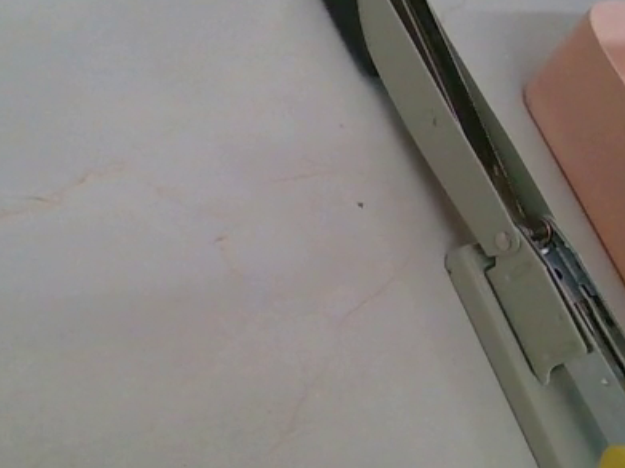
> Tell me how far into the scene the rail located at (619, 360) sits, measured from the camera. I need it in centimeters.
19.0cm.
> Say whether the spot at pixel (266, 411) sits closer to the lens than the spot at pixel (416, 237) does.
Yes.
> If I'm looking through this camera, how far away is the spot at pixel (66, 411) in centimeters?
14.4cm.
> Does the gap between the lens and the spot at pixel (232, 171) exceed 40cm?
No.
> Between the spot at pixel (32, 208) and the spot at pixel (368, 170), what's closest to the camera?
The spot at pixel (32, 208).
> Does the gap between the lens and the spot at pixel (168, 384) exceed 33cm?
No.
> Kindly provide the distance between the rail located at (619, 360) and the spot at pixel (168, 384). I need it in centimeters.
13.1cm.
